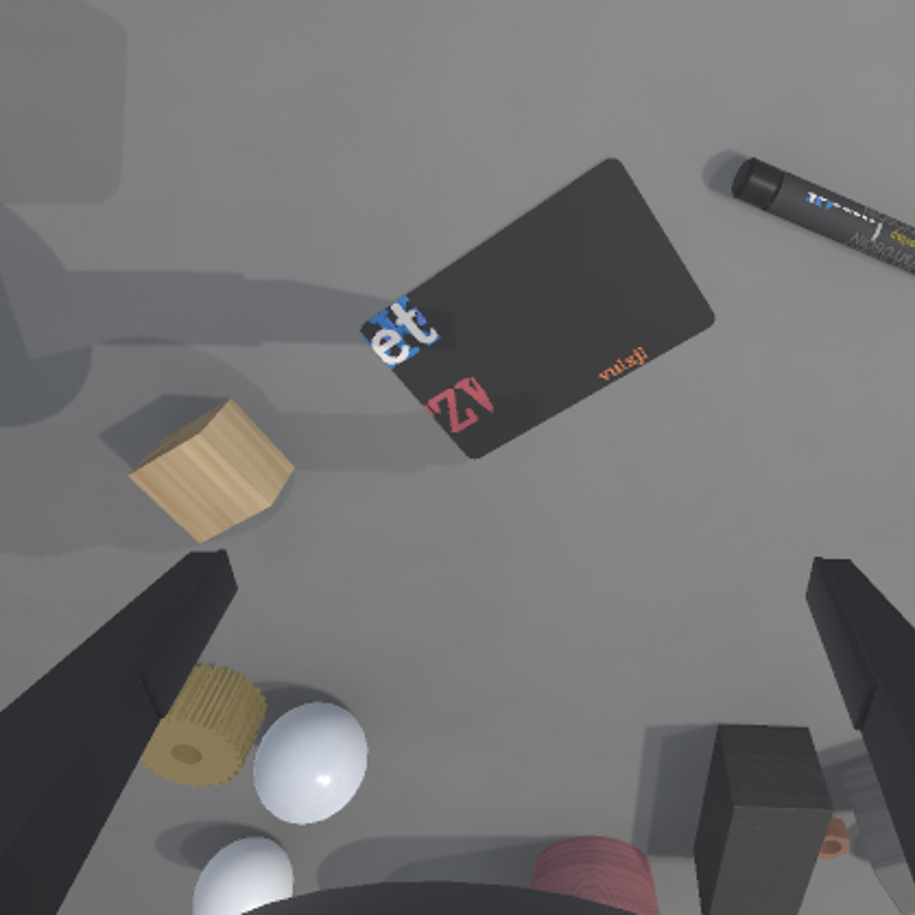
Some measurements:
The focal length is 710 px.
sideways alignment to the block located at column 215, row 472: 92 millimetres left.
tool-frame move to the nut: 121 millimetres right / 221 millimetres down / 77 millimetres forward.
tool tip to the block located at column 761, row 822 along axis: 53 millimetres.
the pen sideways correction: 81 millimetres right.
gripper tip distance to the gear: 193 millimetres.
alignment offset from the gripper's centerline to the block located at column 761, row 822: 77 millimetres right / 168 millimetres down.
closest to fingertips between the card and the ball located at column 243, row 878: The card.
L/R of the ball located at column 311, row 763 w.r.t. gripper: Left.
